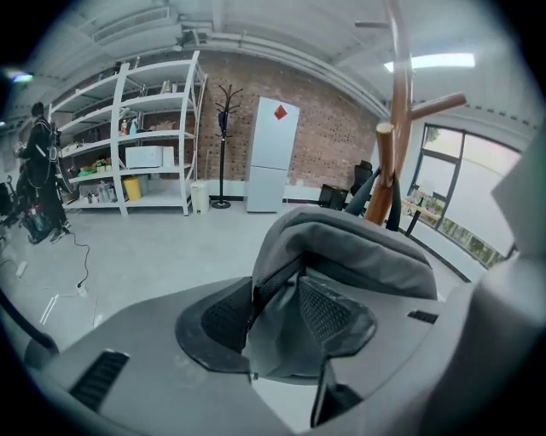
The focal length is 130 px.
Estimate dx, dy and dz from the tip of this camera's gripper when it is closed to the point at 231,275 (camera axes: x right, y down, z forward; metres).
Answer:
(-0.317, 0.356, 0.726)

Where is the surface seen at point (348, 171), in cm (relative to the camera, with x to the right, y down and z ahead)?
(166.4, -105.4, 262.3)

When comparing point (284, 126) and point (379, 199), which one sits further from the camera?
point (284, 126)

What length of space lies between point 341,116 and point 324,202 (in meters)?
1.80

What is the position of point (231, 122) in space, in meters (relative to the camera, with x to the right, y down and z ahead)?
(-0.647, -1.412, 1.591)

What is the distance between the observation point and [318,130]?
2.02m

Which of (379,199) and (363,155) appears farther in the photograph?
(363,155)

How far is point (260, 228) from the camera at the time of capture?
1.47m

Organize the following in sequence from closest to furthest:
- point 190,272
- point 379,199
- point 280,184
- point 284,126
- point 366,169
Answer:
point 379,199
point 190,272
point 284,126
point 280,184
point 366,169

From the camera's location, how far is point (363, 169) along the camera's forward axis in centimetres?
227.8

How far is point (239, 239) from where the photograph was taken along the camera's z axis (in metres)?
1.22

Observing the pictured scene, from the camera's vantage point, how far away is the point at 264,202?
1748mm

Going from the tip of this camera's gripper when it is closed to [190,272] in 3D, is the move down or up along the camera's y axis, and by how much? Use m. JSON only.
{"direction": "down", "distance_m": 0.339}

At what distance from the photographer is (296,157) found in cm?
215.2

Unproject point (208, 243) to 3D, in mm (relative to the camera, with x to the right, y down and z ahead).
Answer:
(-607, 241, 1080)

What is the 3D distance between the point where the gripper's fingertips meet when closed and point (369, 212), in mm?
158

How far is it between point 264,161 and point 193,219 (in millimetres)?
1115

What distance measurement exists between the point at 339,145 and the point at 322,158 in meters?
0.49

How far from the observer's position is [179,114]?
1264mm

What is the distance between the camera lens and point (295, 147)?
2067mm

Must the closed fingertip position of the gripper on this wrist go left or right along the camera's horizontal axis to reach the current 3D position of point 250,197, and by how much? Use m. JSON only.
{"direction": "left", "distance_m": 0.338}

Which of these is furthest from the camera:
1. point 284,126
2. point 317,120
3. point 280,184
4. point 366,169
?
point 366,169

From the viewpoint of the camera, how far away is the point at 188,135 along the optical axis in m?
1.24

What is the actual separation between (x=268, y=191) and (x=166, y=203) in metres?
1.30

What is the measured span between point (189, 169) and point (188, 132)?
55.7 centimetres

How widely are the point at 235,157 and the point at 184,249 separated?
151.4 centimetres
